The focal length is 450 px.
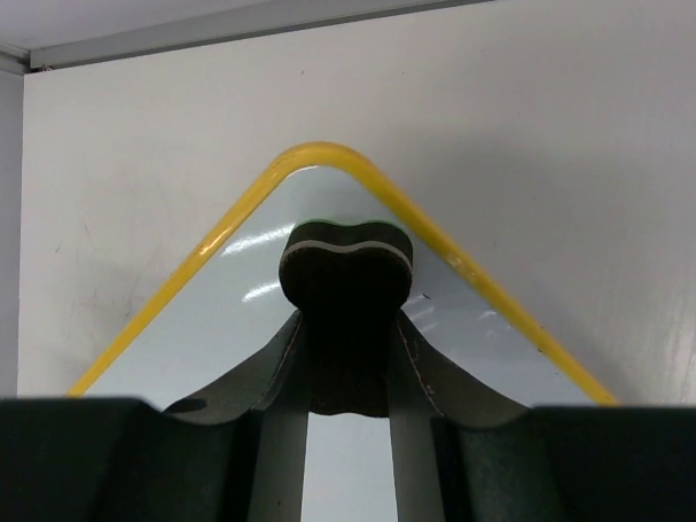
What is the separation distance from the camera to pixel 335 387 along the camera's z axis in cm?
14.3

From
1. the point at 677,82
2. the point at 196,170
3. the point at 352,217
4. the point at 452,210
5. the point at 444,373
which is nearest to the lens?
the point at 444,373

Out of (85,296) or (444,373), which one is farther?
(85,296)

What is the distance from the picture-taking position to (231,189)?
38.1 centimetres

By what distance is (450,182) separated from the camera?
277 mm

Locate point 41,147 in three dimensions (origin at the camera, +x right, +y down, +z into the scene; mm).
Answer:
(-389, -144, 570)

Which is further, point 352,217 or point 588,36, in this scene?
point 588,36

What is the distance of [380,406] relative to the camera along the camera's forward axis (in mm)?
145

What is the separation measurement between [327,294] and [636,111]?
0.644ft

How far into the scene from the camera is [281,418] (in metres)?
0.077

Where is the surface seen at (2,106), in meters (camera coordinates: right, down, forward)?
(-0.460, -0.207, 0.600)

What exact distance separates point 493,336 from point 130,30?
47.7 cm

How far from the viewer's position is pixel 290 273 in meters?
0.131

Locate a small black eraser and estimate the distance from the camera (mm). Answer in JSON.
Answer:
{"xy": [346, 273], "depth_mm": 129}

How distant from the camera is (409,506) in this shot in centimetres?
8.3

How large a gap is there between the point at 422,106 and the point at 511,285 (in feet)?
0.412

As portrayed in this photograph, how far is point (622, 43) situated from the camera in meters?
0.226
